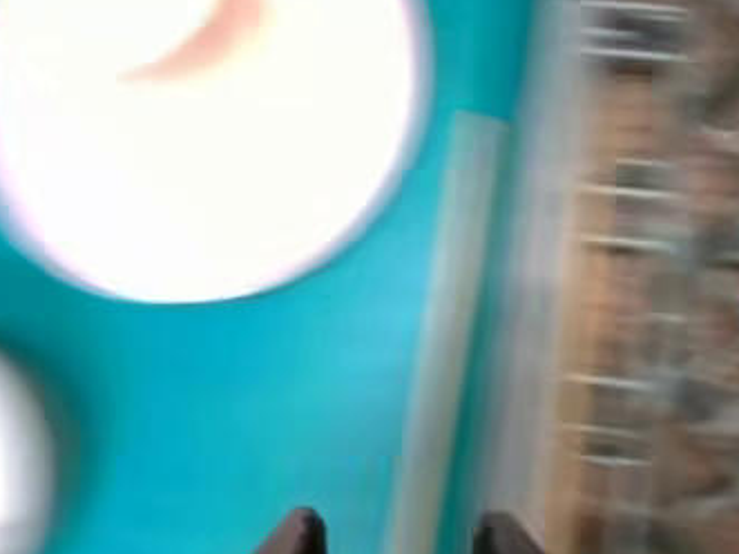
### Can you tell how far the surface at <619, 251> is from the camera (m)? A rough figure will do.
Around 0.27 m.

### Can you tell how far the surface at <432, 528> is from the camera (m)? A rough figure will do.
Around 0.29 m.

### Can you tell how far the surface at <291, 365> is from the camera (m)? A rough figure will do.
Around 0.30 m.

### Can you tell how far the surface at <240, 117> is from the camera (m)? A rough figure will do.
Around 0.30 m.

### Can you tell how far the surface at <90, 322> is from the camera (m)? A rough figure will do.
Around 0.32 m.

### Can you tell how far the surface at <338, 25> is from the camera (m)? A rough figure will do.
Around 0.29 m.

